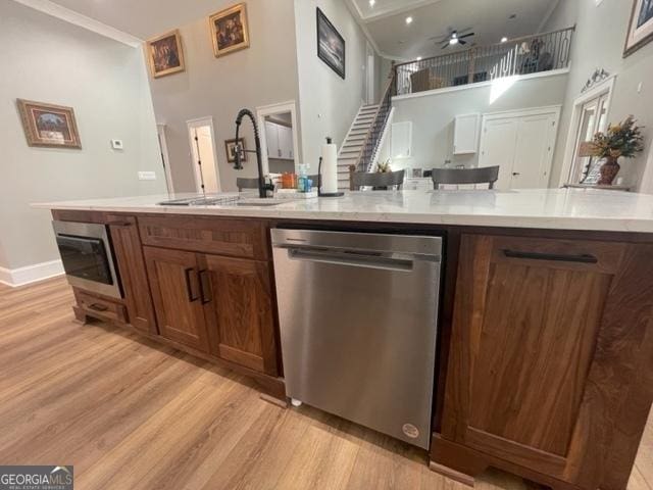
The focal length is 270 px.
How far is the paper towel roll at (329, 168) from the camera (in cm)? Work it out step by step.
Opposite edges: (328, 142), (329, 193)
Real size ≈ 28.2 cm
Apparent size = √((329 - 328)² + (193 - 142)²) = 51 px
Depth = focal length × real size / apparent size = 270 × 28.2 / 51 = 149.3 cm
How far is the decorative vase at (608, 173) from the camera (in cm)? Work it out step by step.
Opposite edges: (615, 156), (602, 185)
Real size ≈ 34.3 cm
Apparent size = √((615 - 602)² + (185 - 156)²) = 32 px
Depth = focal length × real size / apparent size = 270 × 34.3 / 32 = 289.4 cm
